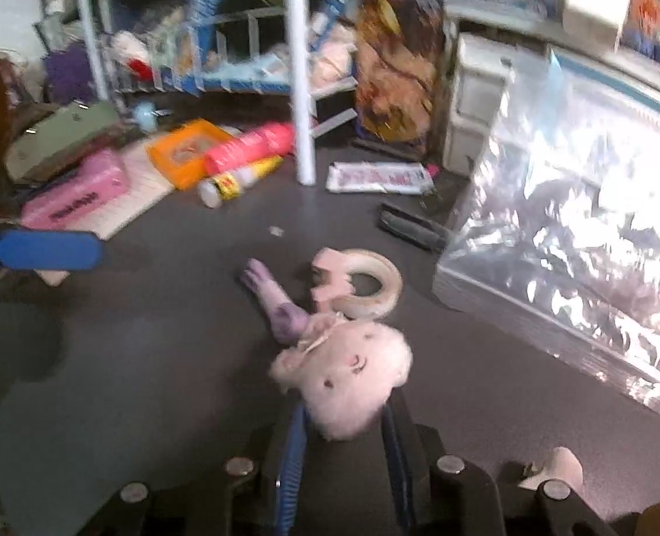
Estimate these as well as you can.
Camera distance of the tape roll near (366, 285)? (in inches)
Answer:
approximately 7.9 in
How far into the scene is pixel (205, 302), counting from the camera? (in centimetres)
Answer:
approximately 20.1 cm
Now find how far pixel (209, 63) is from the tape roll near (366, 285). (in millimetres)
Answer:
approximately 247 mm
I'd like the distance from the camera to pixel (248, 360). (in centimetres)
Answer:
approximately 17.2 cm
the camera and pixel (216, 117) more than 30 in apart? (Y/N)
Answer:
N
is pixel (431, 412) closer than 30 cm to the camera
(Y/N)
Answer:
Y
